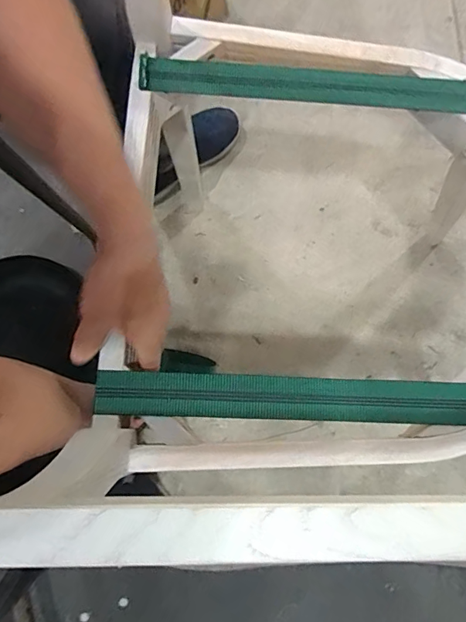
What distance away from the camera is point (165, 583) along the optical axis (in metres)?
0.769

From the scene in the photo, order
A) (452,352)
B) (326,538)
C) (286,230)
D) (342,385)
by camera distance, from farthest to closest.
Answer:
(286,230), (452,352), (342,385), (326,538)

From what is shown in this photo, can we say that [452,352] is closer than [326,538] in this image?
No

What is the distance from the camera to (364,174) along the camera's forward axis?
96.0 centimetres

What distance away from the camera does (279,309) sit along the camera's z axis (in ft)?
2.936

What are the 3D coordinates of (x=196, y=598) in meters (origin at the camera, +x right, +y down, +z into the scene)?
(-0.063, 0.516, 0.759)

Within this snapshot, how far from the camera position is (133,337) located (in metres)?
0.414

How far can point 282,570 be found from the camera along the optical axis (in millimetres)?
771

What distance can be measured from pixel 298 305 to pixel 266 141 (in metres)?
0.391

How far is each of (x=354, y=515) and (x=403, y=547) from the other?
0.030 m

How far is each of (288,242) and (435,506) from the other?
751 millimetres

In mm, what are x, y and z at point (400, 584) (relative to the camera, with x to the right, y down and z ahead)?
(305, 499, 738)

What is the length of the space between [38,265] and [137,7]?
1.641 ft

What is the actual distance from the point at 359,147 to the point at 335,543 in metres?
0.928

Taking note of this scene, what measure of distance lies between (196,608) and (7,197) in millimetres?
890

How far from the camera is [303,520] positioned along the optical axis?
0.229 metres

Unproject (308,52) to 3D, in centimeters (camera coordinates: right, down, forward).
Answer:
(9.3, -30.7, 53.9)

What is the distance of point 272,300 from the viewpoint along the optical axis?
0.902 metres

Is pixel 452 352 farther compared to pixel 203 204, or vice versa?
pixel 203 204

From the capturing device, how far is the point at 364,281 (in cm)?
89.5

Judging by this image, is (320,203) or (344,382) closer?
(344,382)

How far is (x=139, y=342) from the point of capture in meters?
0.422

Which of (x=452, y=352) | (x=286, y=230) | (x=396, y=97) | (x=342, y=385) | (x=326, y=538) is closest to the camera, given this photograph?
(x=326, y=538)
